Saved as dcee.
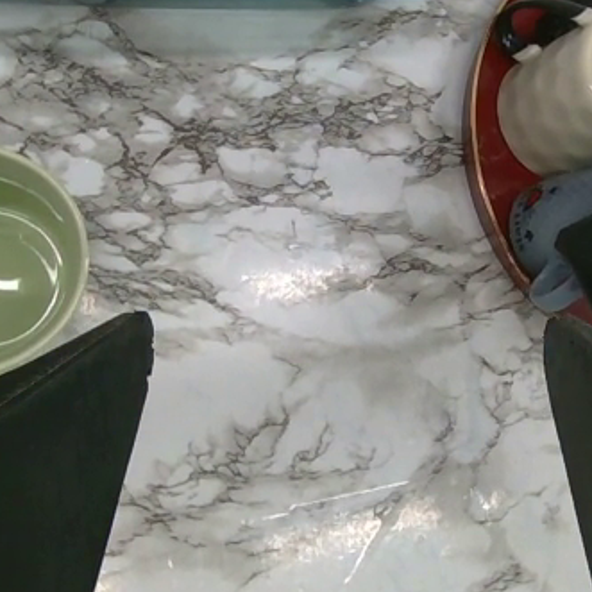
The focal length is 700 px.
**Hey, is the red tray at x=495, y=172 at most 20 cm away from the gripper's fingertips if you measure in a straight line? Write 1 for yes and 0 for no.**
0

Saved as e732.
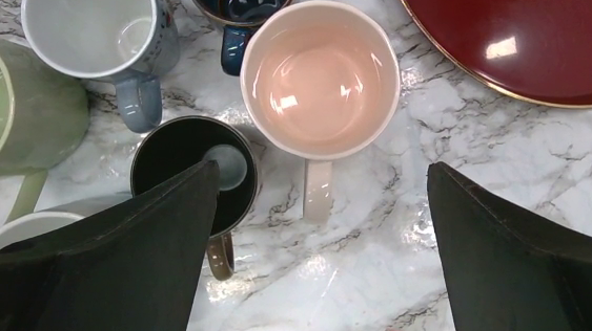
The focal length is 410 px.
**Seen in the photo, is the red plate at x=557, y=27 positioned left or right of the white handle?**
right

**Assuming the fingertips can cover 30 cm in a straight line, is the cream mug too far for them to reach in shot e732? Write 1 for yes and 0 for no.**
0

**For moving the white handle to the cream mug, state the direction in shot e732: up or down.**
up

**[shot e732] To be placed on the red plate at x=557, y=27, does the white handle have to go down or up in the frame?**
up

